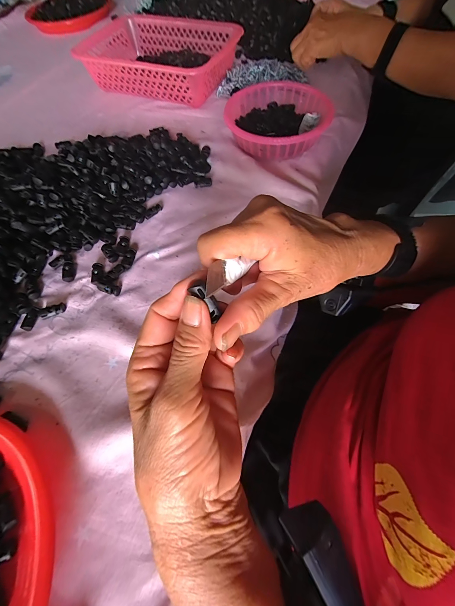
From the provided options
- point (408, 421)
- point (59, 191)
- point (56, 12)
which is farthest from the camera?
point (56, 12)

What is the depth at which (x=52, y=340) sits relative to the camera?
313mm

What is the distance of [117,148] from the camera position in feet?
1.313

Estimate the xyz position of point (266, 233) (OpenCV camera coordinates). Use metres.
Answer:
(0.023, -0.044, 0.162)

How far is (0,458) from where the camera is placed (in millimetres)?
256

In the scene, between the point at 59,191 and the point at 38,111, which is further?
the point at 38,111

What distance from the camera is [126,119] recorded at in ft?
1.603

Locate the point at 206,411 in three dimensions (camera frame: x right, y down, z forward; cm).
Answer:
(-1.2, 5.7, 15.7)

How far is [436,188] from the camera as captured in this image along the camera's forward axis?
549 millimetres

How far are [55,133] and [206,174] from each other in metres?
0.310

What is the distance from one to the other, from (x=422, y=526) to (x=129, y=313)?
0.967 ft

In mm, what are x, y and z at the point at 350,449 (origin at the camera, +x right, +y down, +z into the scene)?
(97, 114, 233)

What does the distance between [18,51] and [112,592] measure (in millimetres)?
1051

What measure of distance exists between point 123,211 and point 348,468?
390mm

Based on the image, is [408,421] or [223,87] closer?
[408,421]

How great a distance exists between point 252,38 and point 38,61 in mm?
521

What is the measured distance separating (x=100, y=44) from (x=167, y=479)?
0.824m

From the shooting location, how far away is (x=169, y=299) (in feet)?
0.582

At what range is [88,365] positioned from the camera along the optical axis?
30.2 cm

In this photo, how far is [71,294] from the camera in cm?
33.6

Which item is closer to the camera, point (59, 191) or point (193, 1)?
point (59, 191)

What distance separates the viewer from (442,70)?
38.2 centimetres

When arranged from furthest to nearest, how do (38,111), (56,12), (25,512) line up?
1. (56,12)
2. (38,111)
3. (25,512)
